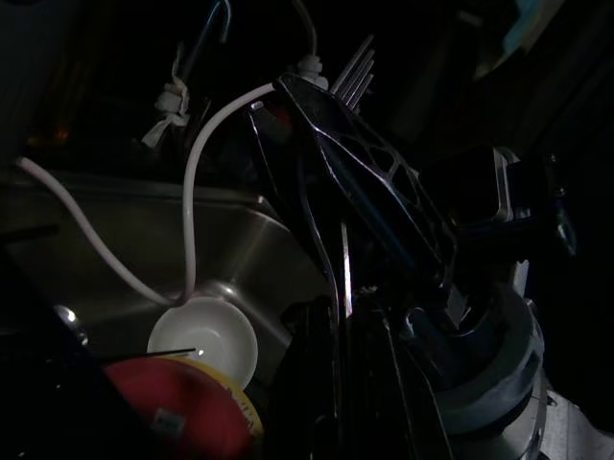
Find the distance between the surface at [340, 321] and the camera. 9.5 cm
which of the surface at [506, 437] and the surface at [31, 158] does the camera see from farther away the surface at [31, 158]
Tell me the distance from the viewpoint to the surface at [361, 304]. 9.6 cm
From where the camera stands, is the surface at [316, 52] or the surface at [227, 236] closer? the surface at [316, 52]
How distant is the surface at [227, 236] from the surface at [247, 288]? 11.2 cm
